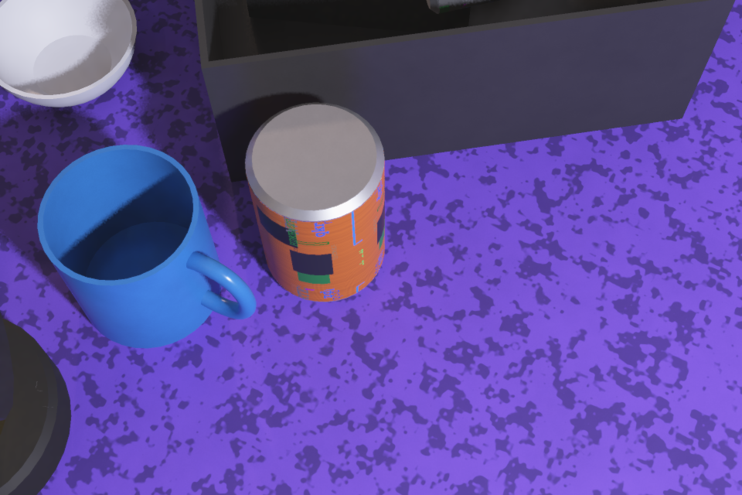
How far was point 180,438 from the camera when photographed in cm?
58.7

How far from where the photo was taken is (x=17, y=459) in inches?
21.53

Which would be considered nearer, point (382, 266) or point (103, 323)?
point (103, 323)

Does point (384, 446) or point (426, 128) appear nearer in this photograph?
point (384, 446)

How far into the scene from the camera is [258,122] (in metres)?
0.61

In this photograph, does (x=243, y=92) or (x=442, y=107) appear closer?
(x=243, y=92)

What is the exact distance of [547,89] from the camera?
62.6 centimetres

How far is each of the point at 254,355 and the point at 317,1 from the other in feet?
0.82

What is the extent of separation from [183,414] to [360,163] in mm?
182

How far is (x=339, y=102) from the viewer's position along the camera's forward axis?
60.5cm

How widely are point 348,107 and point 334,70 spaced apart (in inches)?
1.48

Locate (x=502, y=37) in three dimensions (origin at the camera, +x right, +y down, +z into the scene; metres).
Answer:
(0.073, -0.117, 0.574)

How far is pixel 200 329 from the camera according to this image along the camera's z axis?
0.62 m

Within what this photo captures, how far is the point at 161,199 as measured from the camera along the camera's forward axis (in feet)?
2.03

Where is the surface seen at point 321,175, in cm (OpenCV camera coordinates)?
(-2.6, -3.7, 53.7)

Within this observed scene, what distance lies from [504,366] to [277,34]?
283 millimetres

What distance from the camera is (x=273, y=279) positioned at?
632 millimetres
